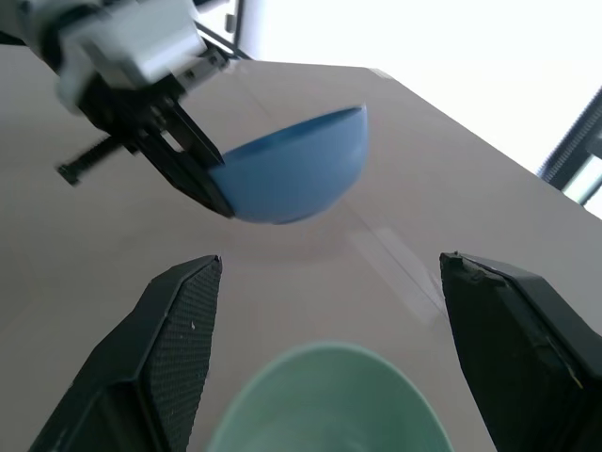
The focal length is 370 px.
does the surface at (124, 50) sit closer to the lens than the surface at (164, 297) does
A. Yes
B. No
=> B
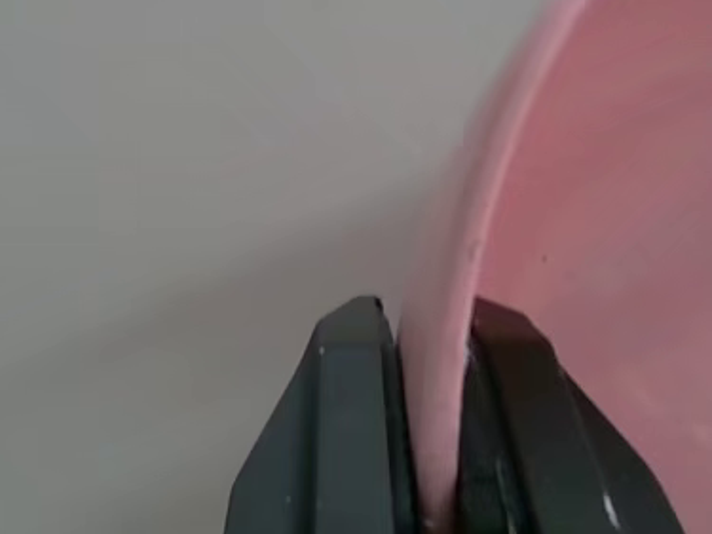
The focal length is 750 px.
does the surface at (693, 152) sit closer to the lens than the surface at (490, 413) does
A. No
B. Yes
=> A
